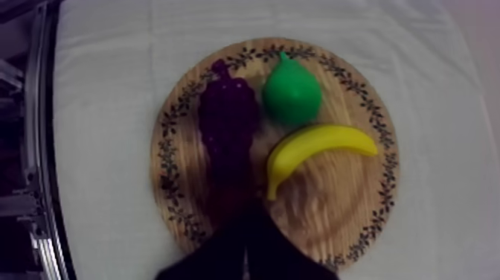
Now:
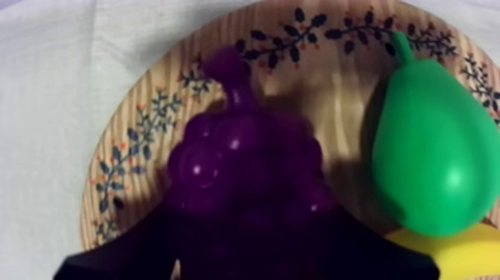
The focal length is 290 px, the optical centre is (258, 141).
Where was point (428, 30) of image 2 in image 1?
[300, 48]
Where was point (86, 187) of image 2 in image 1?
[155, 126]
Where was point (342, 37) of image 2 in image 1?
[262, 56]
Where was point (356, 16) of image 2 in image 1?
[267, 47]
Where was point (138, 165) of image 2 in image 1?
[183, 112]
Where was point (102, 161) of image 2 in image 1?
[165, 112]
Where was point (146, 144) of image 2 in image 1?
[187, 103]
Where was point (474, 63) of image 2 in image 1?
[325, 58]
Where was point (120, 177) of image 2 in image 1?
[174, 119]
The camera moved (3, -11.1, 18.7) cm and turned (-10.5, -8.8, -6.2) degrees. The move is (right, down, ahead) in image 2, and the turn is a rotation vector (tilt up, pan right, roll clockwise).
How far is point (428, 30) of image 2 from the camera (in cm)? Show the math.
Match in image 1: (300, 48)
Lens distortion: too large to triangulate
Depth ≈ 12.6 cm
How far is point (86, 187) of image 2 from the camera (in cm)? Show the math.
Match in image 1: (155, 126)
Lens distortion: too large to triangulate
Depth ≈ 13.5 cm
